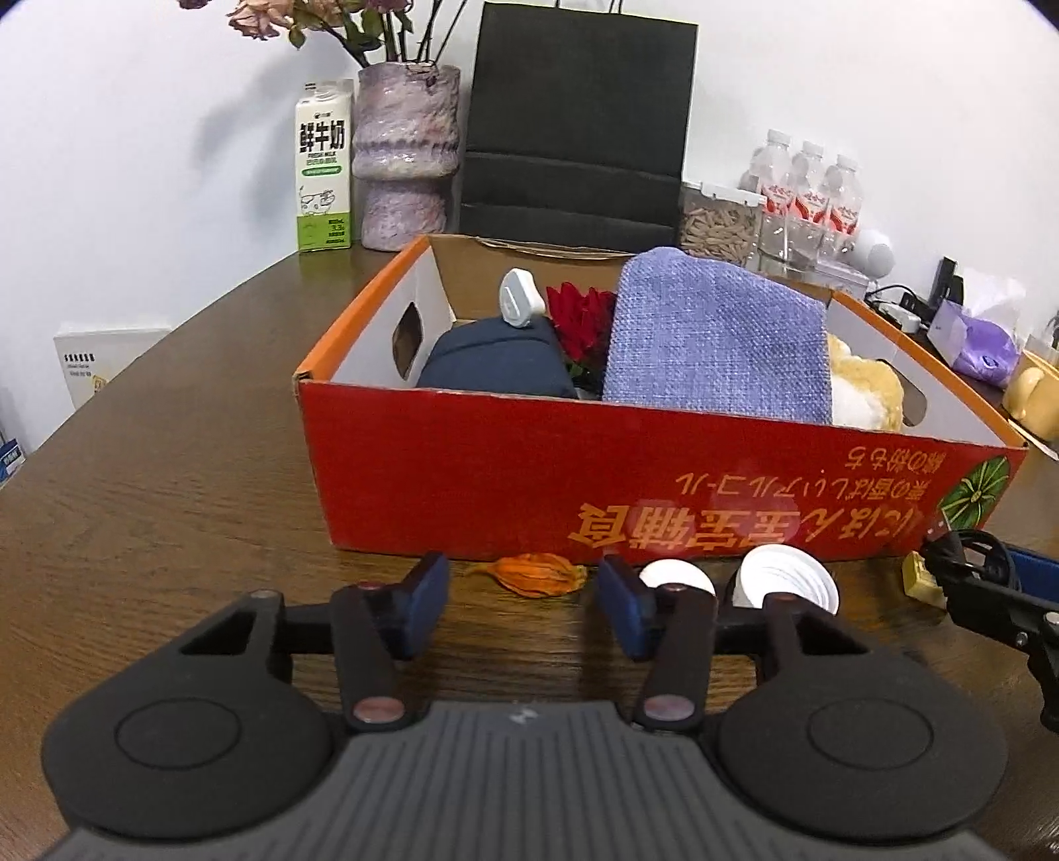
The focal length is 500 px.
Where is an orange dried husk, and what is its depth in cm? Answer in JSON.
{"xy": [530, 575], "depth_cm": 16.4}
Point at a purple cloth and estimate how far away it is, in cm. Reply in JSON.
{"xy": [715, 345], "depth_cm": 19.3}
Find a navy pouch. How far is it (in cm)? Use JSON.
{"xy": [497, 365], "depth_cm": 20.4}
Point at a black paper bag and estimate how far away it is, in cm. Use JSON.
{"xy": [576, 133], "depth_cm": 47.4}
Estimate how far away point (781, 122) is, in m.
0.52
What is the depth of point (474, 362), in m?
0.21
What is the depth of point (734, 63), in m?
0.48
